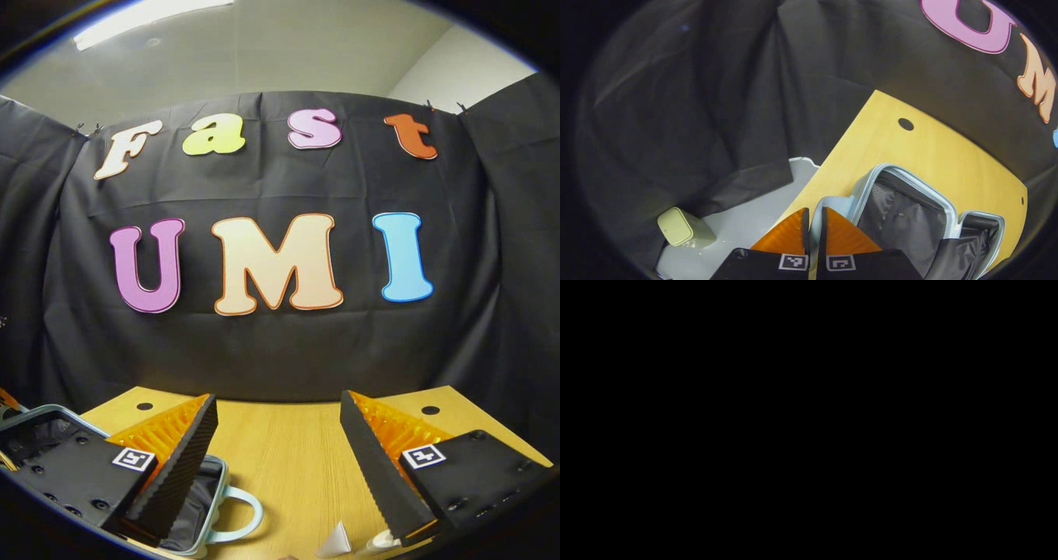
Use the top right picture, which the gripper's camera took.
1. What is the distance between the camera and the suitcase at (902, 213)?
22.1 cm.
2. Need the camera-distance difference: pixel (719, 247) minus pixel (838, 232).
52.5 cm behind.
3. Work out whether pixel (703, 103) or pixel (839, 103) is the more distant one.
Pixel (839, 103) is farther.
4. Roughly how far is pixel (703, 103) from the suitcase at (902, 213) in the actual scene?
Approximately 56.7 cm.
5. Report the depth value at pixel (912, 225).
Approximately 20.4 cm.
